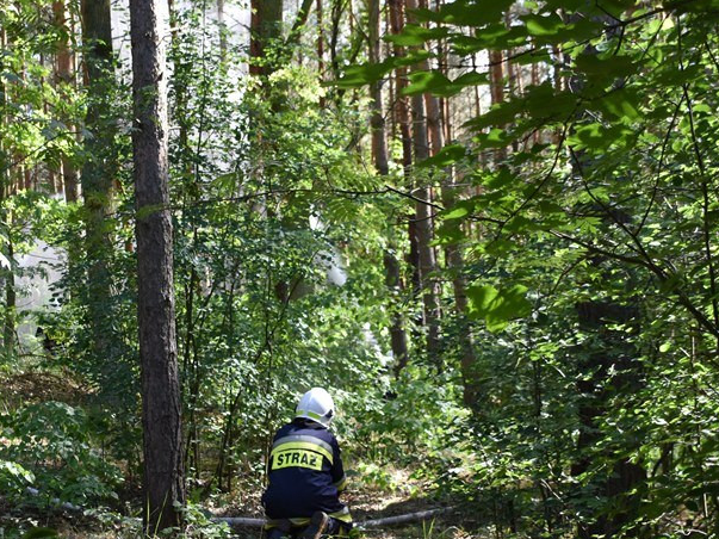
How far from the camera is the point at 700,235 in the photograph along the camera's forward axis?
138 inches

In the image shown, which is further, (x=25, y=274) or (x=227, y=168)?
(x=25, y=274)

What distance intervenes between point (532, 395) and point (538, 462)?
0.56m

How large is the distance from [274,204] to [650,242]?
580cm

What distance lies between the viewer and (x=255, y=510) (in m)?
8.27

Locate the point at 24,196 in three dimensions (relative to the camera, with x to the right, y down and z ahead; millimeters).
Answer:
(-3933, -859, 10022)

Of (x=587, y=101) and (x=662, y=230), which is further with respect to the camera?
(x=662, y=230)

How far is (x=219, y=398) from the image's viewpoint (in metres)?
8.45

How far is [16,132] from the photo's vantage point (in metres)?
11.4

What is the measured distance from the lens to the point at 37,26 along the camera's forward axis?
6.77 m

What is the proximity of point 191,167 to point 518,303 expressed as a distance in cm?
693

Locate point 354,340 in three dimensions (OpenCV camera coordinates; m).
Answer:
(-0.06, 0.86, 10.48)

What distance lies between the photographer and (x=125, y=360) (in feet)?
26.4

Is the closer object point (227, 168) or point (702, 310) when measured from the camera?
point (702, 310)

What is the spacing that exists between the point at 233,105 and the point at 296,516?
13.2ft

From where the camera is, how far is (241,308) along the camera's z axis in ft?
28.9

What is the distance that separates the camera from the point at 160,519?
6.73m

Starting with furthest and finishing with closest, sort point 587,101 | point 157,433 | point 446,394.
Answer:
point 446,394, point 157,433, point 587,101

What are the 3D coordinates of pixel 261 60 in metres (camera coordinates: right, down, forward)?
(-1.06, -2.27, 9.39)

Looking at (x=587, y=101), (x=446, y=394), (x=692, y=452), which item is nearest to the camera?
(x=587, y=101)

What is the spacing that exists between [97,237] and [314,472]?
2.65 meters

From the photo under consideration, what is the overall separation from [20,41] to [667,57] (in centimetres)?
487

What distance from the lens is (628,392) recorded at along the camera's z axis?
4740 millimetres
